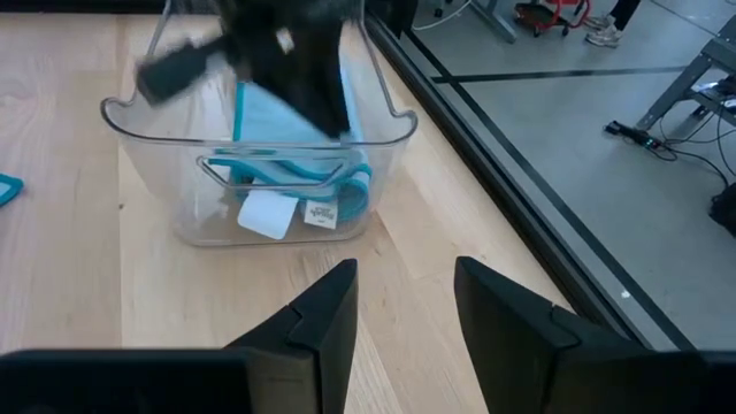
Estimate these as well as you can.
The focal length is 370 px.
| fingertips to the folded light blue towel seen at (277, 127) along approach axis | 9.1 in |
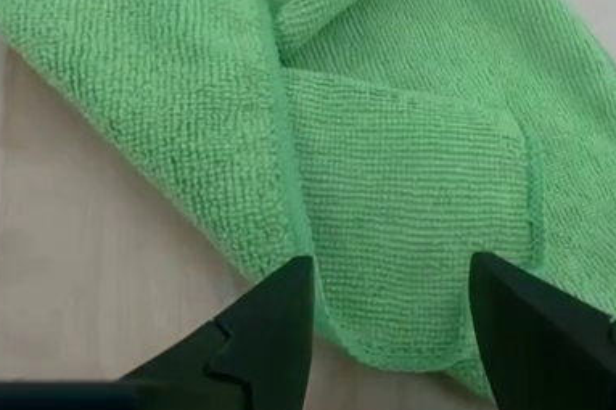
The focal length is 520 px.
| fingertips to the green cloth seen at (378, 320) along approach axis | 0.7 in |
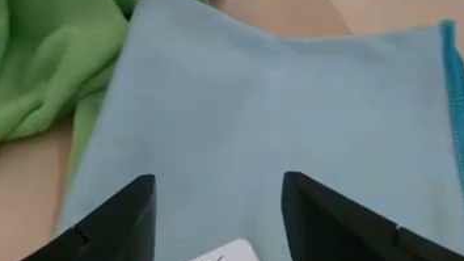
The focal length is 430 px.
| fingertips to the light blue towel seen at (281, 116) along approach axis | 5.1 in |
